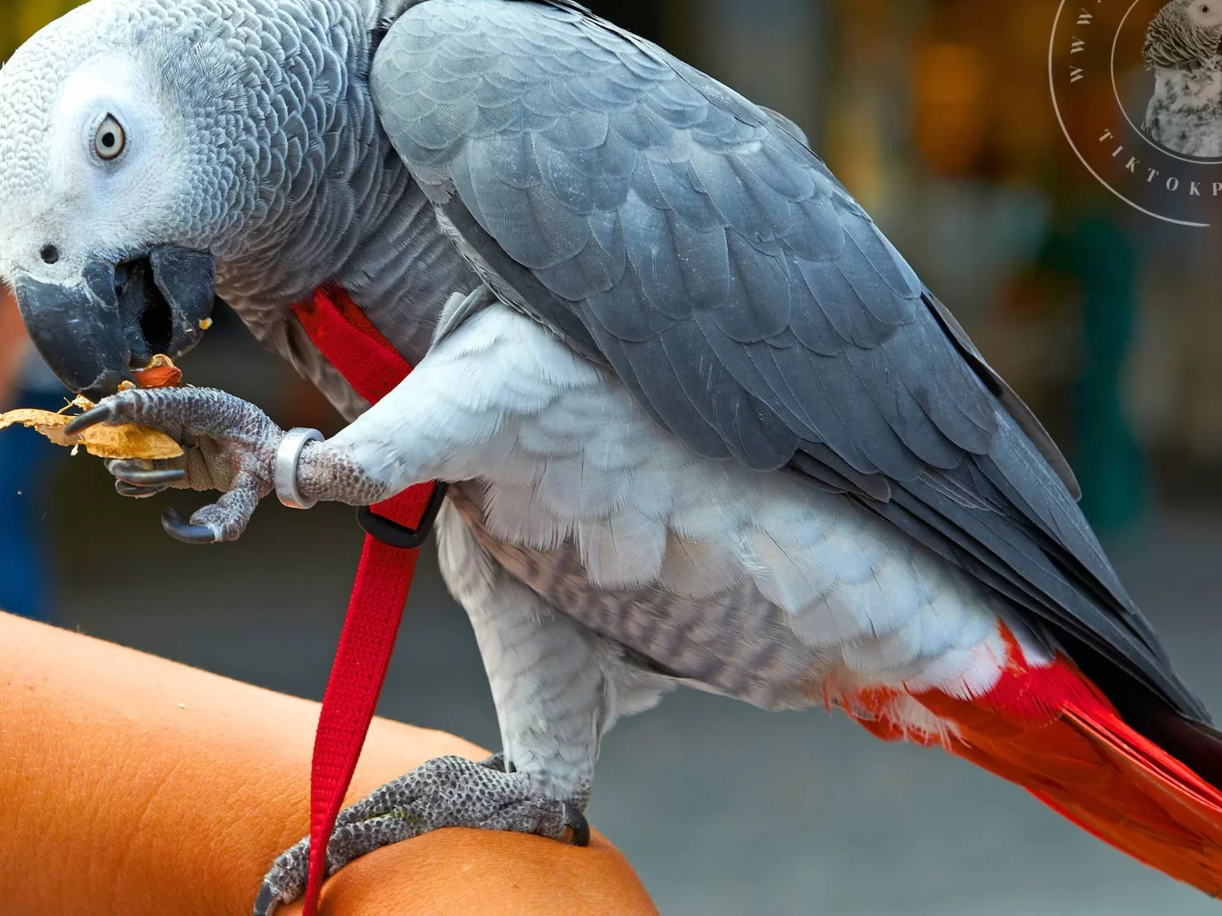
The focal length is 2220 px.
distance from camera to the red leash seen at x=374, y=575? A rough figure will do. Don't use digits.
Forty-five centimetres

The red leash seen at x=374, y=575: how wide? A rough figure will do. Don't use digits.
One centimetre

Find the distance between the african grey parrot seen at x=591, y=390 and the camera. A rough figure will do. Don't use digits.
Forty-three centimetres

